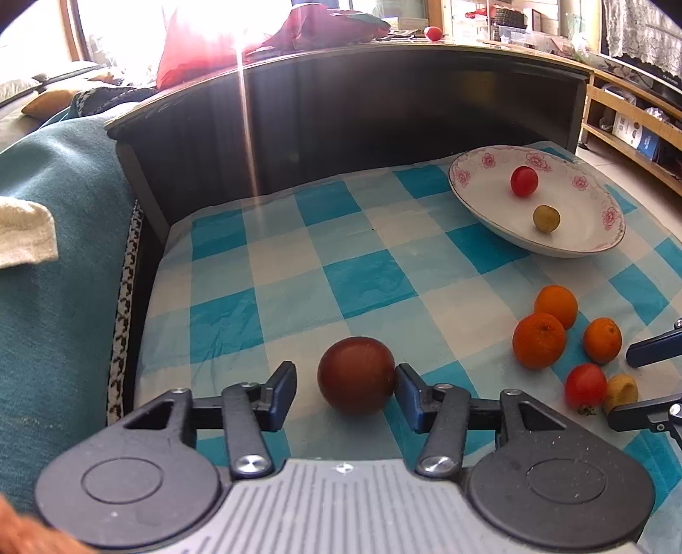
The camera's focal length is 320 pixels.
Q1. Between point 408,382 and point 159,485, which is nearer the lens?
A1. Point 159,485 is closest.

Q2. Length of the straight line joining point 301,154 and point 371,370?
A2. Just about 0.255 m.

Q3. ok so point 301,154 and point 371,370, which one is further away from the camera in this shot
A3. Point 301,154 lies farther out.

